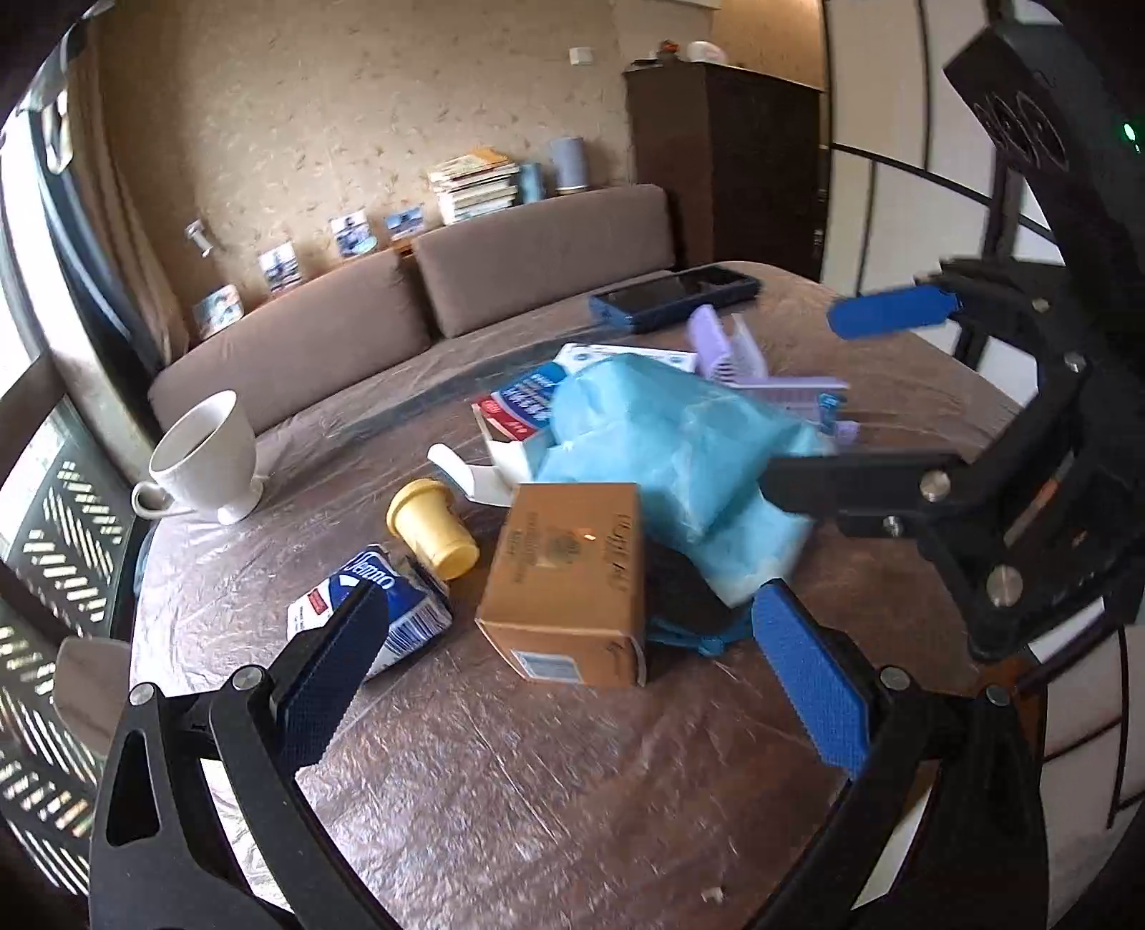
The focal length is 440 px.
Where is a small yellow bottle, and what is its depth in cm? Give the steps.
Pixel: (433, 529)
Opposite edges: (399, 490), (474, 566)
Apparent size = √((474 - 399)² + (566 - 490)²) = 107 px
Real size ≈ 4.9 cm
Distance from the camera = focal length × real size / apparent size = 440 × 4.9 / 107 = 20.1 cm
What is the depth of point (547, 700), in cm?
15.1
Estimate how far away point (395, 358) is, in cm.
124.0
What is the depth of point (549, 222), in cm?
125.7
